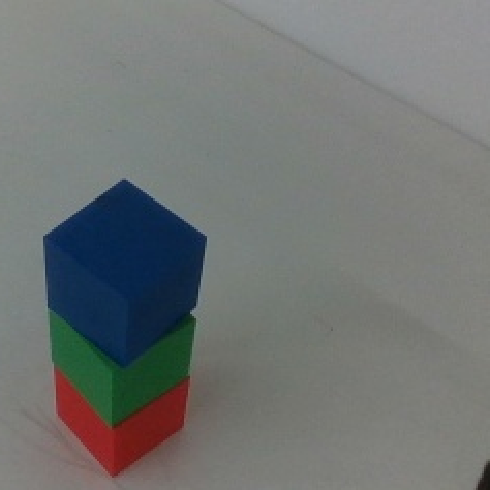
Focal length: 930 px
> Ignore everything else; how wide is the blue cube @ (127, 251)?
0.069 metres, roughly.
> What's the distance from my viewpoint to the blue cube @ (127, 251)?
About 0.389 metres.
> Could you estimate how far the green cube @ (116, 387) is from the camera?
The green cube @ (116, 387) sits about 0.428 metres away.
